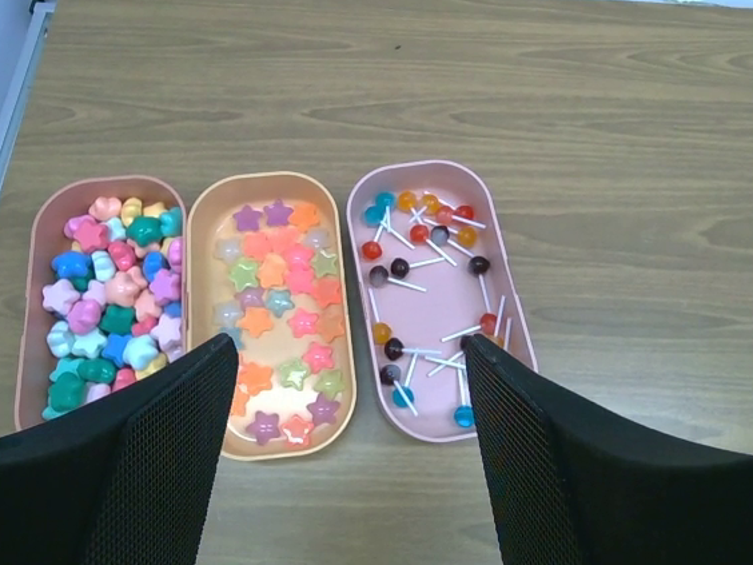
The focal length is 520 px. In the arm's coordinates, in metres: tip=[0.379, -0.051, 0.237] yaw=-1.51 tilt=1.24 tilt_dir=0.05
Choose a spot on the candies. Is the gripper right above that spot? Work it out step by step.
Candies: at (282, 303)
Going straight down, the gripper lands at: (348, 418)
Error right in the picture: about -0.048 m
Error up in the picture: about 0.081 m
Picture right, in the arm's axes = (cos(yaw), sin(yaw)) = (cos(-1.51), sin(-1.51)) = (0.061, -0.998)
Picture up, in the arm's axes = (-sin(yaw), cos(yaw)) = (0.998, 0.061)
Move = error right * picture right + error up * picture up = -0.048 * (0.061, -0.998) + 0.081 * (0.998, 0.061) = (0.078, 0.053) m
New position = tip + move = (0.379, -0.051) + (0.078, 0.053) = (0.457, 0.002) m
Length of the move = sqrt(0.078^2 + 0.053^2) = 0.094 m
Lined up (within 0.02 m)? 0.094 >= 0.02, so no
